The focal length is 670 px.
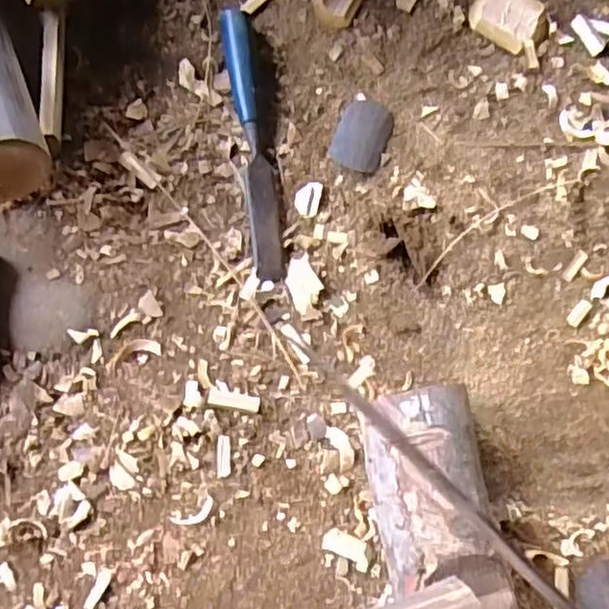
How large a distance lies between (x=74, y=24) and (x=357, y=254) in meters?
0.310

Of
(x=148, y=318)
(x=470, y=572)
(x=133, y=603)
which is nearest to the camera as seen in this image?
(x=470, y=572)

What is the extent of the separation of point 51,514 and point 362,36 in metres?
0.444

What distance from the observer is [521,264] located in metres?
0.504

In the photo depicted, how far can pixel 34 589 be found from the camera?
452 mm

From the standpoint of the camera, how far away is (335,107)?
549mm

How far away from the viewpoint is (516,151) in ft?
1.742

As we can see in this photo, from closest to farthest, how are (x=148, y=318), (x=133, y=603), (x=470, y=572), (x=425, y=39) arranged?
(x=470, y=572)
(x=133, y=603)
(x=148, y=318)
(x=425, y=39)

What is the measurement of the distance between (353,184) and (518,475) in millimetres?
249

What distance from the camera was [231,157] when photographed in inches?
21.27

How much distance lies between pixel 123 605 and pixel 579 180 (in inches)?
17.94

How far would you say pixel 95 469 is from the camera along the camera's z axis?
0.466 metres

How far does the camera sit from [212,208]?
0.525 m

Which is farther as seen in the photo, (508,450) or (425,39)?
(425,39)

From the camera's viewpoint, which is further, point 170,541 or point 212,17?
point 212,17

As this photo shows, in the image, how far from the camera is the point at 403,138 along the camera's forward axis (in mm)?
537

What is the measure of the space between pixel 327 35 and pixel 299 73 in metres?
0.041

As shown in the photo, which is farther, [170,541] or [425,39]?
[425,39]

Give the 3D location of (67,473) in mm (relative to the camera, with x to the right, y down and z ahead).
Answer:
(-167, 119, 468)

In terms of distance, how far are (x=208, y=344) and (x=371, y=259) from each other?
0.456 ft

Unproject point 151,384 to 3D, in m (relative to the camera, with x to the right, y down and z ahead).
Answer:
(-0.112, 0.058, 0.484)

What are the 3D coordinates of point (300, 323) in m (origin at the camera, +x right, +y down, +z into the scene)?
(-0.003, 0.014, 0.500)

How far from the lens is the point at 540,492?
1.523 feet
